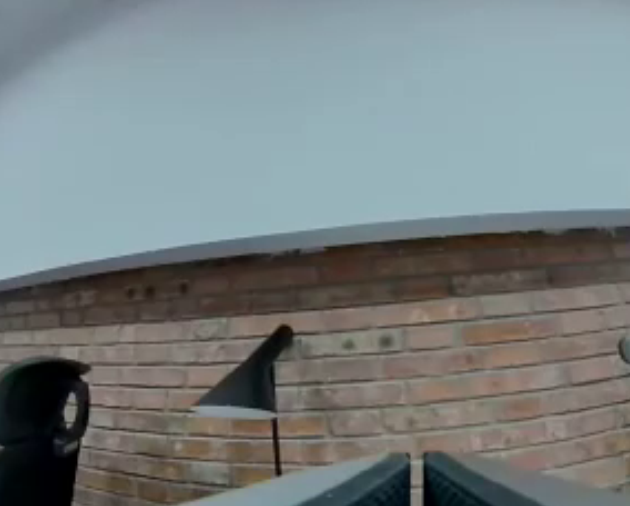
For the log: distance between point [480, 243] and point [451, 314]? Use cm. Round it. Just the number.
19

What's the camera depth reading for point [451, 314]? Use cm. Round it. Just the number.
70

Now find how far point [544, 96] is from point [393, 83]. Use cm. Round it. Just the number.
39

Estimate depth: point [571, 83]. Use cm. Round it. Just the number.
68

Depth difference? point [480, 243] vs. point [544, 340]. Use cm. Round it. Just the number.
13

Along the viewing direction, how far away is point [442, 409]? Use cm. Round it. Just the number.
63

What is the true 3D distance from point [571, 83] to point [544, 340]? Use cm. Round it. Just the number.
70

